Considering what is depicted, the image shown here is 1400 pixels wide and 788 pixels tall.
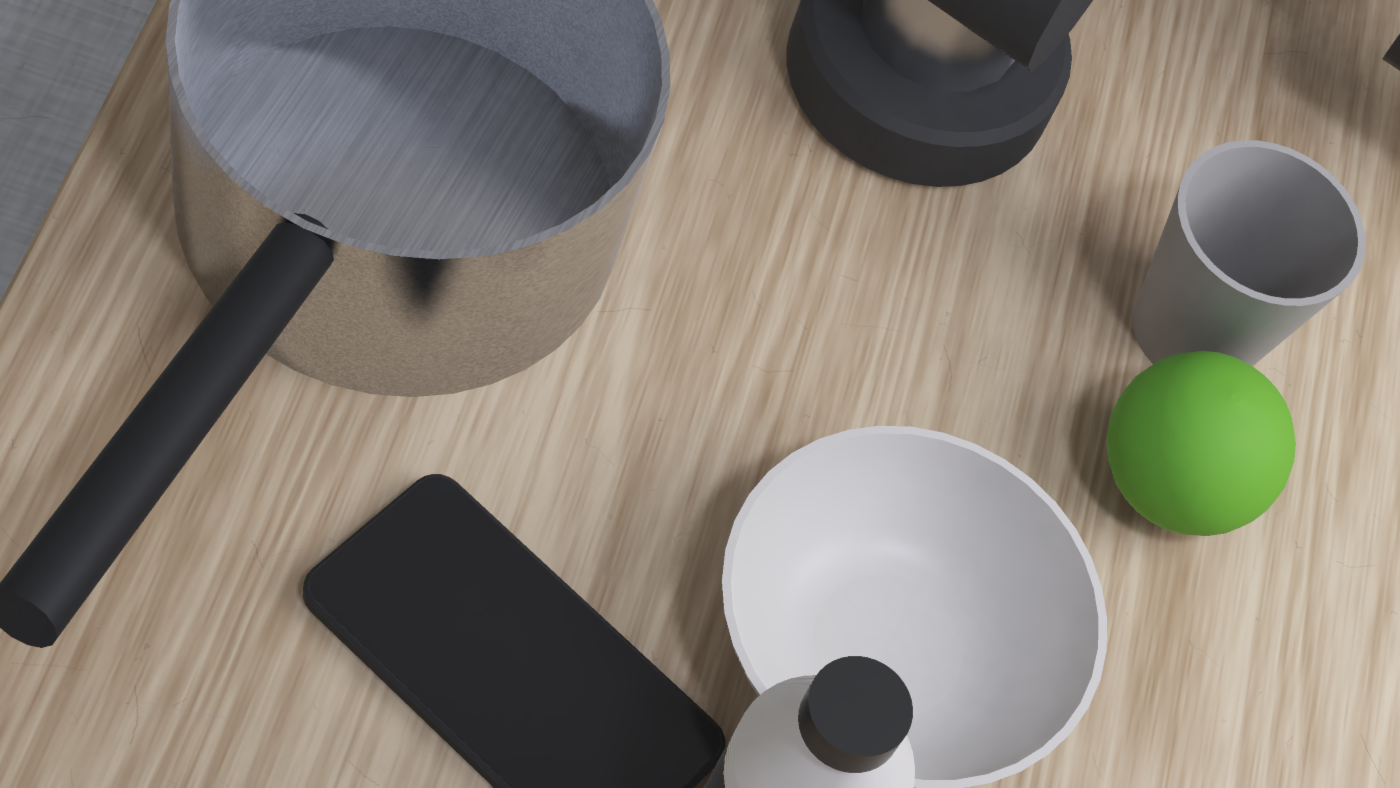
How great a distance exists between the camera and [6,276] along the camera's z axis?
154.4 cm

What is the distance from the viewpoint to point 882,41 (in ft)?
2.99

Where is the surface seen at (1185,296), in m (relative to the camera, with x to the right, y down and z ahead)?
(0.177, -0.036, 0.868)

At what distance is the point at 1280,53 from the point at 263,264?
473mm

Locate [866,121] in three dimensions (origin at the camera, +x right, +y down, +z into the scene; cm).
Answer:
(6.4, -10.4, 91.0)

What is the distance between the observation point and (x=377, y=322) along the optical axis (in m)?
0.80

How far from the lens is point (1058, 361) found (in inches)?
35.71

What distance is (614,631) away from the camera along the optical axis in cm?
80.8

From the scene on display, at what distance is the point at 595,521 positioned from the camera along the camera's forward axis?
836 mm

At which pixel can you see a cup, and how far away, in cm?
(1255, 242), 91.1 cm

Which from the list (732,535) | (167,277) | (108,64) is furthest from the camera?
(108,64)

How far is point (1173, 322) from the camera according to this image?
2.903 feet

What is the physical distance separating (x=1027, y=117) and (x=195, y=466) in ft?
1.12

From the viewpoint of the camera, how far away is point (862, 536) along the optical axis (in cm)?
84.4

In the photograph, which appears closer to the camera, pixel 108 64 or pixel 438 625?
pixel 438 625

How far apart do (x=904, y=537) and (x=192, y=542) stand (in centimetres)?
24.8

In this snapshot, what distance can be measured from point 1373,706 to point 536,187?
36.1 cm

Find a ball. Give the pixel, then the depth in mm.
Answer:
[1201,443], 827 mm
